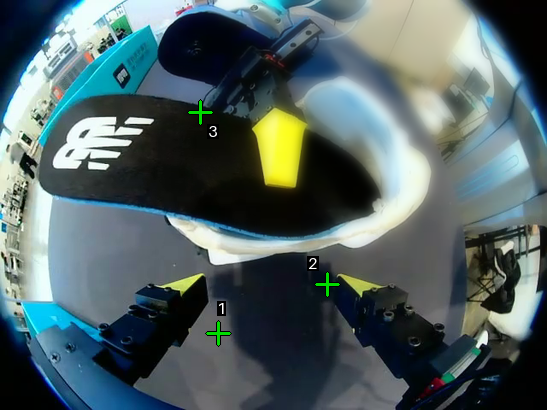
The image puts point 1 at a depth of 161mm.
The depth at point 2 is 178mm.
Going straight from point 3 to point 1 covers 208mm.
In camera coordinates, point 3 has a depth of 77mm.
